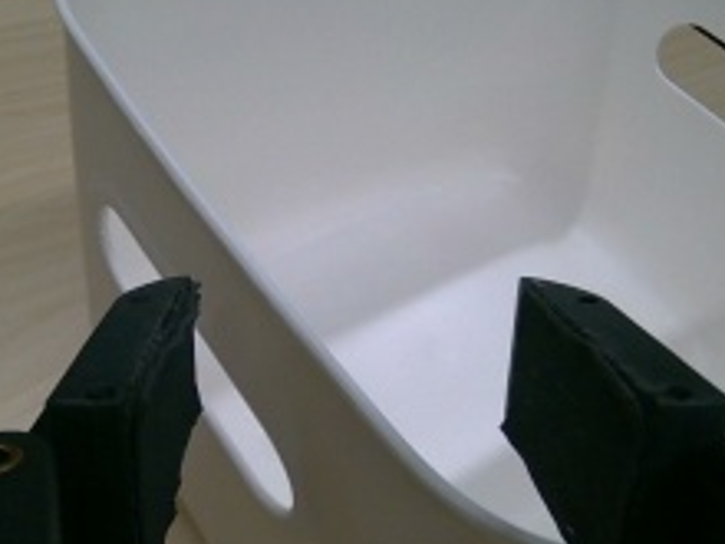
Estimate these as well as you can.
A string stretched from the spot at pixel <505, 110> to the spot at pixel <219, 519> would measure 243 mm.
The distance of the spot at pixel <611, 103> from the spot at pixel <285, 384> is about 270 mm.
From where the picture was taken, the spot at pixel <265, 8> is about 223 mm away.
